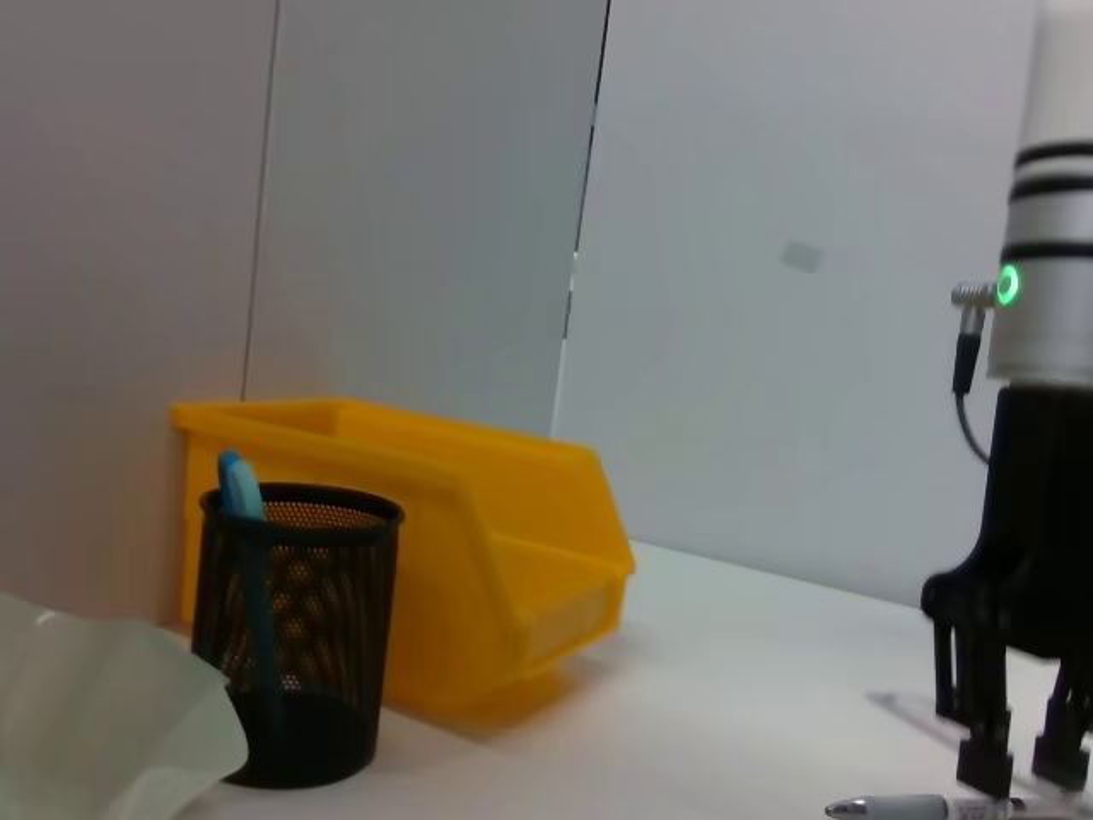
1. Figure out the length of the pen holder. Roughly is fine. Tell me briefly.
My estimate is 13 cm.
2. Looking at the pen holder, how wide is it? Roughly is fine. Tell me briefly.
Something like 8 cm.
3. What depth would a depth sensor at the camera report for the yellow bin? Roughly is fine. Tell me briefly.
That's 47 cm.
